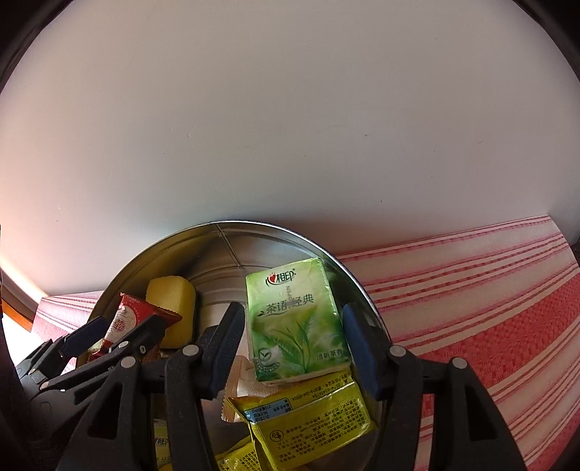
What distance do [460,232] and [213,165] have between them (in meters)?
0.288

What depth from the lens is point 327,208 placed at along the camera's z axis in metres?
0.191

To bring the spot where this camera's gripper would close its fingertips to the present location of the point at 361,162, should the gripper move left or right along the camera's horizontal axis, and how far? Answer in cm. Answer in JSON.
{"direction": "right", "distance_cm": 5.2}

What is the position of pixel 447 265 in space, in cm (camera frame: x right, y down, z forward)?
(17.4, 1.8, 20.5)

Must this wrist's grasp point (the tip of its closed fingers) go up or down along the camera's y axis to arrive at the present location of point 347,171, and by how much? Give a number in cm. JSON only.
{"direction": "up", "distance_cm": 9.6}

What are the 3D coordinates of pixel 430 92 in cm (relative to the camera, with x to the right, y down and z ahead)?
(9.6, -11.0, 10.4)

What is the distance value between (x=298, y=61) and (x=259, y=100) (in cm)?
3.5

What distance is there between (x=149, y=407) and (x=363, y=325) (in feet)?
0.319

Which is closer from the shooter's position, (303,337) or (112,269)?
(303,337)

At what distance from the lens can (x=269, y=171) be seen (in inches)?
6.25

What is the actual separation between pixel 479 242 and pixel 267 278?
26.4 centimetres

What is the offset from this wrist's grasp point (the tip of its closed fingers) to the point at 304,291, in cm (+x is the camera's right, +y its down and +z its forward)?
(0.6, -1.1, 0.2)

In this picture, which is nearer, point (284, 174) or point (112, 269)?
point (284, 174)

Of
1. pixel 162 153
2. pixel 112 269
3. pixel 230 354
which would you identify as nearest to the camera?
pixel 230 354

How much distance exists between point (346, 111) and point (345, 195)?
7.4 centimetres

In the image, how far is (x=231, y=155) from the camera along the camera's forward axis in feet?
0.476

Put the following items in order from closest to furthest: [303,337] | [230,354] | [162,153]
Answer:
1. [230,354]
2. [303,337]
3. [162,153]

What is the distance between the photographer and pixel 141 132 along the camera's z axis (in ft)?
0.386

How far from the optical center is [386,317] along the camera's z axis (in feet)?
0.616

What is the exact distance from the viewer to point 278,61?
95 millimetres

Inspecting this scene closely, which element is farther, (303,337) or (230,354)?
(303,337)

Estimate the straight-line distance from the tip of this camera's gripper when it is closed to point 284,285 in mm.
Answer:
17

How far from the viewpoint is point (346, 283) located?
13.9 centimetres

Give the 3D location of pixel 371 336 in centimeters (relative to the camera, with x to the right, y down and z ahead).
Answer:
(3.4, 3.7, 8.6)

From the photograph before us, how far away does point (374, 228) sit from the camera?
21.3 cm

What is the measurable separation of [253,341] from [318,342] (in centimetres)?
3.6

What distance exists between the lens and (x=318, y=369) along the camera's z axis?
0.104 metres
